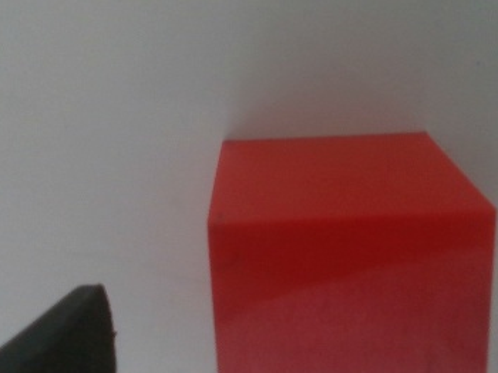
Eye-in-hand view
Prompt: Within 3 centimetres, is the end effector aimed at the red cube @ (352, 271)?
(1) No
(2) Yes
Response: 2

